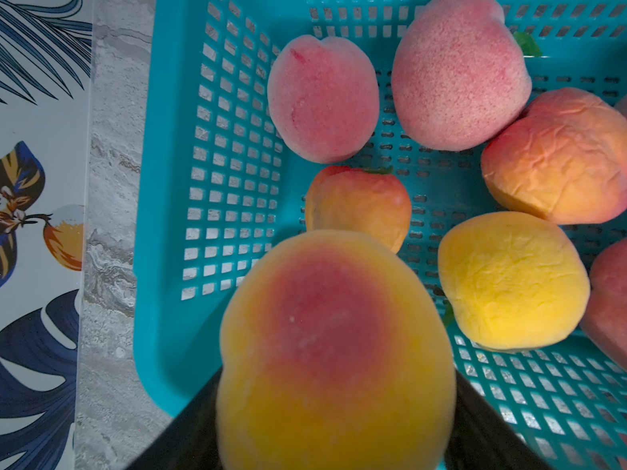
Question: Determine whether the basket seen at column 224, row 181 is down or up from the pink-red peach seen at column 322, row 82 in the image.
Answer: down

Question: Moving the pink-red peach horizontally to reach the basket seen at column 224, row 181: right or left?
Answer: left

Question: I'm curious, is the pink-red peach narrower than 10 centimetres? True or false?
Answer: true

